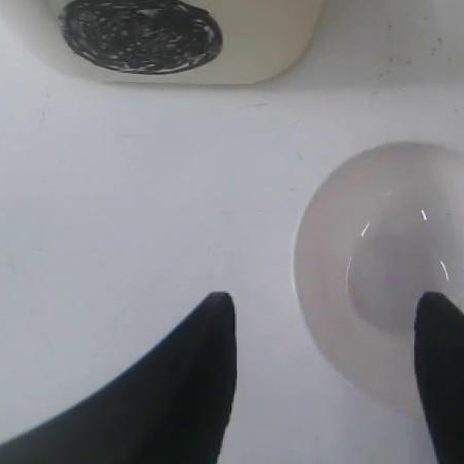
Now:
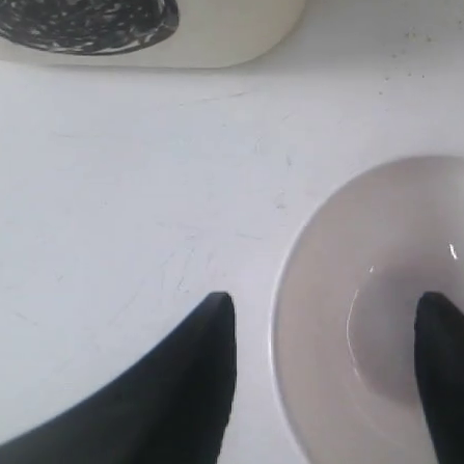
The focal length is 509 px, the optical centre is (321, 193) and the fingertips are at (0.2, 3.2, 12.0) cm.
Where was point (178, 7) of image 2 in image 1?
[222, 38]
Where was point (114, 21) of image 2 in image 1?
[174, 48]
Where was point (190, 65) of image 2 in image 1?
[224, 83]
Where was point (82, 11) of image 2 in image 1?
[152, 41]
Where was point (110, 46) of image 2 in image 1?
[166, 67]
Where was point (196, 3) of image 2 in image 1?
[235, 35]
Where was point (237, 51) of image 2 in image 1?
[261, 70]
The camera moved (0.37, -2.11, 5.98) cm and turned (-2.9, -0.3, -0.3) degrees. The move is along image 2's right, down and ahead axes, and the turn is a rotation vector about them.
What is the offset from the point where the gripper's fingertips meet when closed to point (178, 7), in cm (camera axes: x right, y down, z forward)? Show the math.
Match in image 1: (222, 38)
Lens distortion: small
With the camera's turn undone = (222, 38) rotated by (2.9, 0.3, 0.3) degrees = (224, 9)
Parallax in x = 224 − 178 = 46 px
Pixels from centre = 224 − 321 = -97 px
Depth = (focal length × move right − pixels from centre × move ahead) ÷ parallax = (509 × 0.37 − (-97) × 5.98) ÷ 46 = (188.33 − (-580.06)) ÷ 46 = 768.39 ÷ 46 = 16.7 cm
Right of the camera = (x − centre x) × depth ÷ focal length = (178 − 321) × 16.7 ÷ 509 = -4.7 cm
Down from the camera = (y − centre y) × depth ÷ focal length = (7 − 193) × 16.7 ÷ 509 = -6.1 cm
From the fingertips = (right, down, depth) − fingertips = (-4.7, -6.1, 16.7) − (0.2, 3.2, 12.0) = (-4.9, -9.3, 4.7) cm
Between the fingers? no
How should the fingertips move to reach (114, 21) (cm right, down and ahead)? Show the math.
Match in image 1: (174, 48)
Lens distortion: small
With the camera's turn undone = (174, 48) rotated by (2.9, 0.3, 0.3) degrees = (175, 19)
Parallax in x = 175 − 114 = 61 px
Pixels from centre = 175 − 321 = -146 px
Depth = (focal length × move right − pixels from centre × move ahead) ÷ parallax = (509 × 0.37 − (-146) × 5.98) ÷ 61 = (188.33 − (-873.08)) ÷ 61 = 1061.41 ÷ 61 = 17.4 cm
Right of the camera = (x − centre x) × depth ÷ focal length = (114 − 321) × 17.4 ÷ 509 = -7.1 cm
Down from the camera = (y − centre y) × depth ÷ focal length = (21 − 193) × 17.4 ÷ 509 = -5.9 cm
From the fingertips = (right, down, depth) − fingertips = (-7.1, -5.9, 17.4) − (0.2, 3.2, 12.0) = (-7.3, -9.1, 5.4) cm
Between the fingers? no
